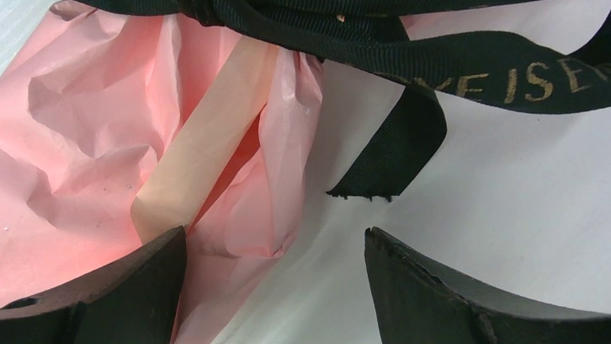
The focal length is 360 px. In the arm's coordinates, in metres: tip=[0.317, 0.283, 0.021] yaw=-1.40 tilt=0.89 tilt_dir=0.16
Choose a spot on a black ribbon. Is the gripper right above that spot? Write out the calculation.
Black ribbon: pixel (486, 66)
Spot straight below the gripper: (273, 234)
Offset right in the picture ≈ 0.060 m
Offset up in the picture ≈ 0.053 m
Picture right, in the arm's axes = (cos(yaw), sin(yaw)) = (cos(-1.40), sin(-1.40)) = (0.170, -0.985)
Picture up, in the arm's axes = (-sin(yaw), cos(yaw)) = (0.985, 0.170)
Move = offset right × picture right + offset up × picture up = 0.060 × (0.170, -0.985) + 0.053 × (0.985, 0.170) = (0.062, -0.050) m
Target = tip + move = (0.317, 0.283) + (0.062, -0.050) = (0.379, 0.233) m
Distance to move = √(0.062² + (-0.050)²) = 0.080 m
Lined up (within 0.02 m)? 0.080 ≥ 0.02, so no
